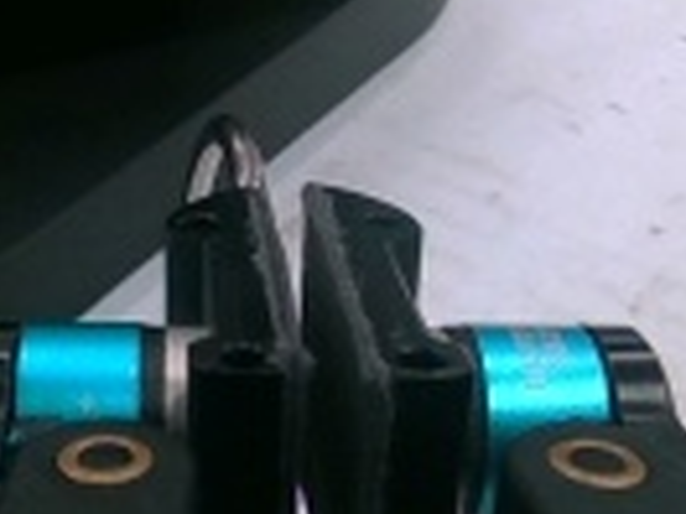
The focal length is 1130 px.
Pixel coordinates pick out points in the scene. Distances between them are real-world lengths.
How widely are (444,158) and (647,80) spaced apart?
6.6cm

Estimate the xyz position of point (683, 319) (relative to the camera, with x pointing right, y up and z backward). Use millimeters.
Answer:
(68, -13, -241)

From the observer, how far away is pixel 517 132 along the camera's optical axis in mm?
283

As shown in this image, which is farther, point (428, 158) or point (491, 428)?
point (428, 158)

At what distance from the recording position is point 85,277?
21.8 cm

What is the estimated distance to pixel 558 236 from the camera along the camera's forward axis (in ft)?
0.839

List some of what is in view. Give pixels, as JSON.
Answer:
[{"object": "ring", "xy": [226, 147]}]

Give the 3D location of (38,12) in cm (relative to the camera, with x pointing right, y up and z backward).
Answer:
(-7.6, 6.0, -27.2)

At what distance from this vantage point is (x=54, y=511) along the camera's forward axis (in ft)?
0.210

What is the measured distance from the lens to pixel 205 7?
11.68 inches

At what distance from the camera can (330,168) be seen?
264 mm

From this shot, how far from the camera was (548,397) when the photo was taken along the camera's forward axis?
81 mm

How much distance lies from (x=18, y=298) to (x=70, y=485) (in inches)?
5.60

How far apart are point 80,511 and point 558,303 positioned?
0.609ft

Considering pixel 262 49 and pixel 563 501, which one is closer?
pixel 563 501

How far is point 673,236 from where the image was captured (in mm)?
259

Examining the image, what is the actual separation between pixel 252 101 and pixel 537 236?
0.069 metres
